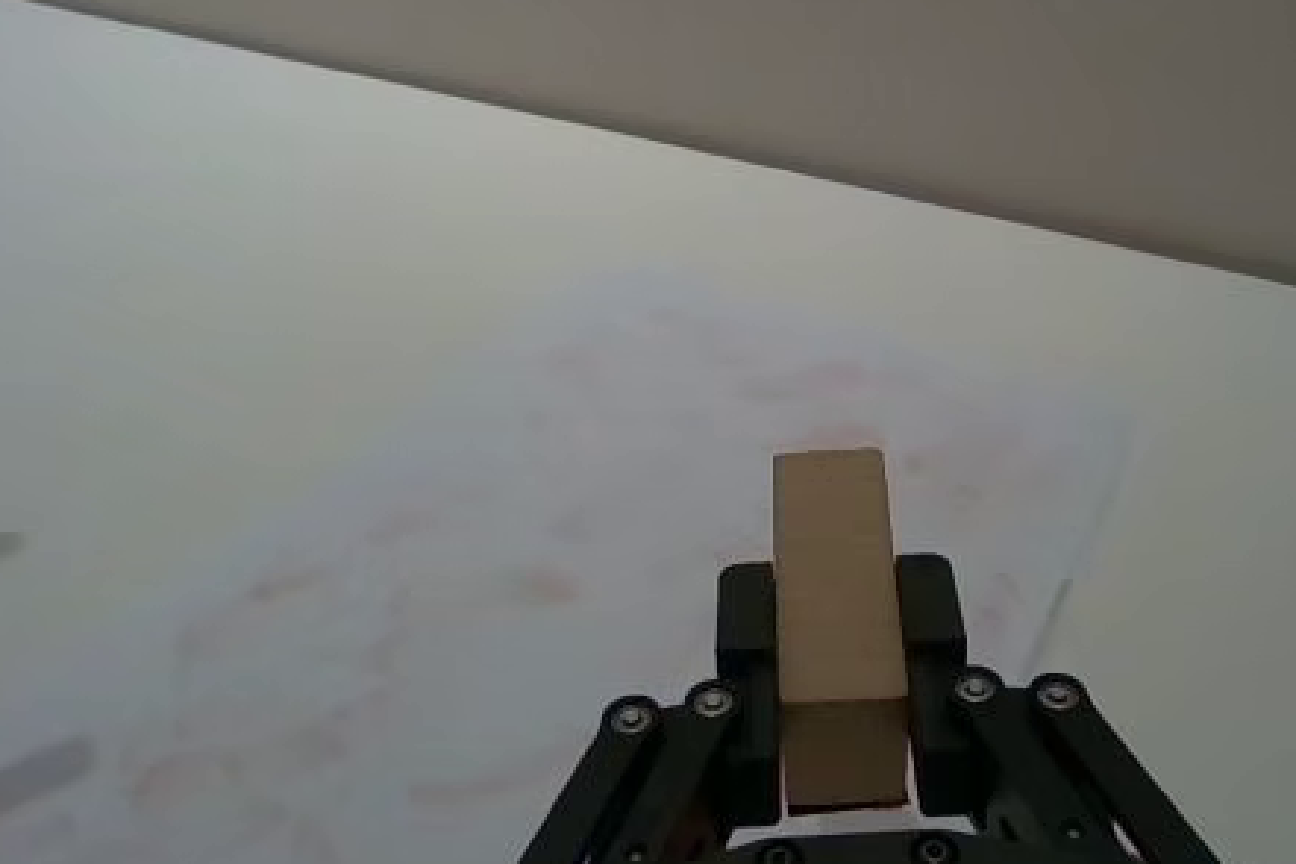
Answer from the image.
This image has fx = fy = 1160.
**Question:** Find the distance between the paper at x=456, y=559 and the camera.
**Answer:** 12.2 in.

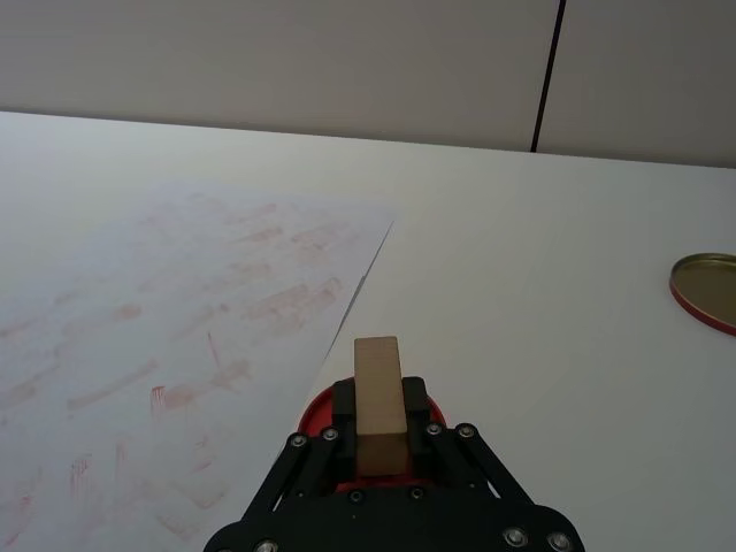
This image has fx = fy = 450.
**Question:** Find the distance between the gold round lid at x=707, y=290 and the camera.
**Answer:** 9.9 in.

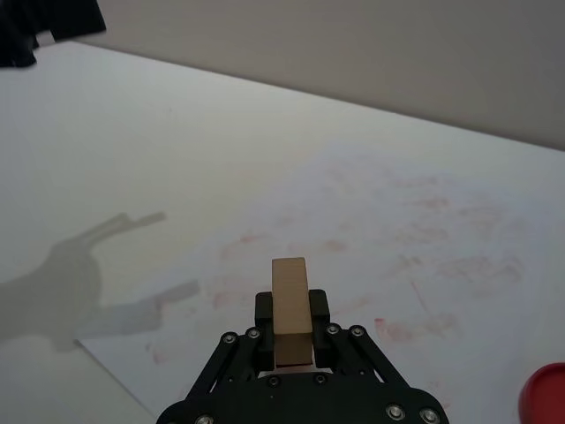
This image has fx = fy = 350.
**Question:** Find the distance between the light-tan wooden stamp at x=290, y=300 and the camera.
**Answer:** 6.6 in.

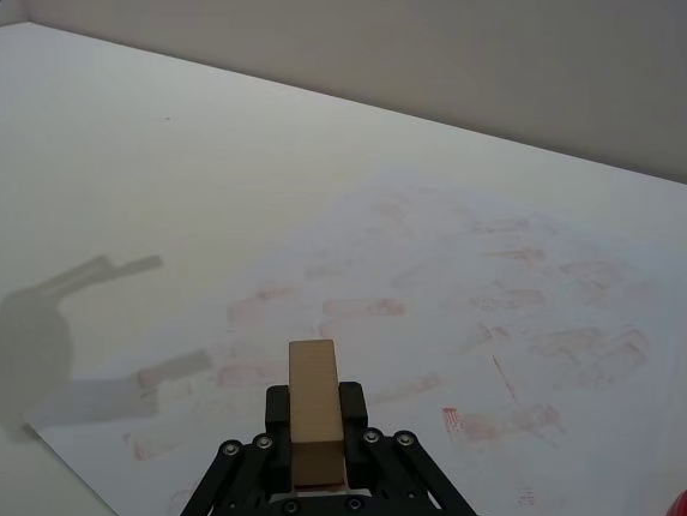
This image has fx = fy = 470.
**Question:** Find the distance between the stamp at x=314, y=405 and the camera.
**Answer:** 6.6 in.

